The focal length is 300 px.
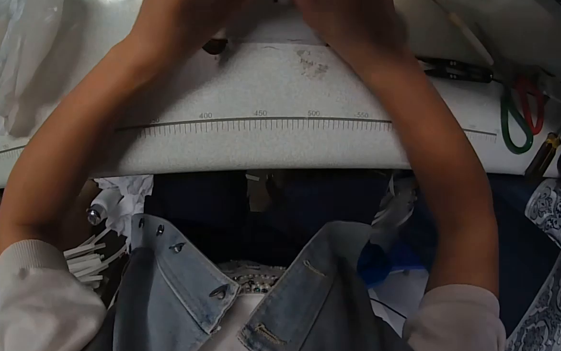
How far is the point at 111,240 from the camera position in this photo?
0.888m

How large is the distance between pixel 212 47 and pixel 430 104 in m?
0.195

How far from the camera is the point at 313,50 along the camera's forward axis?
25.1 centimetres

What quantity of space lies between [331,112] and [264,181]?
1.165ft

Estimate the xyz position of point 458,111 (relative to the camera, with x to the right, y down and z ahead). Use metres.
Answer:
(0.199, -0.077, 0.282)

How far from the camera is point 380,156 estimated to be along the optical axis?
297mm

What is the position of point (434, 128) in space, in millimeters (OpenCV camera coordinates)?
(133, -43, 228)

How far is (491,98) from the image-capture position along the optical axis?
0.930 ft

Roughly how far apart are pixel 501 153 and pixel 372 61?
0.246 meters

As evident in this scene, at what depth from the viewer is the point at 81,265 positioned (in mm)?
712

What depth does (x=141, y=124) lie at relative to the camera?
0.247m

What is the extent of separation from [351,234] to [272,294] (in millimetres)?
247

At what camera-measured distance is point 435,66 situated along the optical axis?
263 mm

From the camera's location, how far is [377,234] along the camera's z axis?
3.088 feet

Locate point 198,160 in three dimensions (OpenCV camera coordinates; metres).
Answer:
(-0.078, -0.016, 0.274)

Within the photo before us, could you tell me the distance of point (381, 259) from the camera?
1.001 m

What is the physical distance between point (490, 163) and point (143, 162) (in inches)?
16.10
